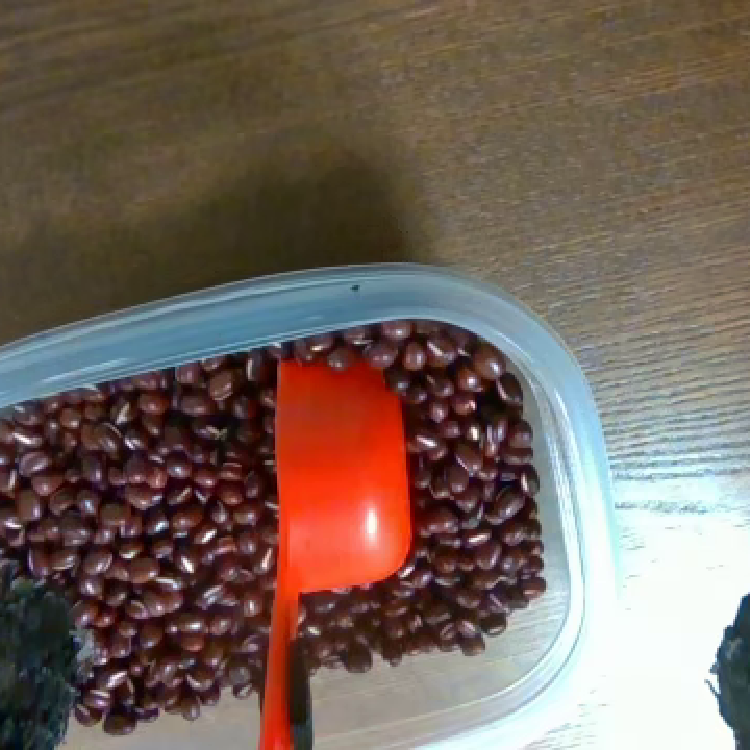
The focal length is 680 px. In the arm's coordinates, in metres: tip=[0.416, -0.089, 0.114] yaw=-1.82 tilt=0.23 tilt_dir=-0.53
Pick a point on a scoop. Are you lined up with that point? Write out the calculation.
Scoop: pixel (342, 480)
Going straight down, the gripper lands at: (393, 479)
Gap right in the picture ~ -0.011 m
Gap up in the picture ~ 0.001 m
Picture right, in the arm's axes = (cos(yaw), sin(yaw)) = (cos(-1.82), sin(-1.82)) = (-0.247, -0.969)
Picture up, in the arm's axes = (-sin(yaw), cos(yaw)) = (0.969, -0.247)
Move = gap right * picture right + gap up * picture up = -0.011 * (-0.247, -0.969) + 0.001 * (0.969, -0.247) = (0.004, 0.010) m
New position = tip + move = (0.416, -0.089) + (0.004, 0.010) = (0.420, -0.079) m
Distance to move = sqrt(0.004**2 + 0.010**2) = 0.011 m
Lined up (within 0.02 m)? 0.011 < 0.02, so yes
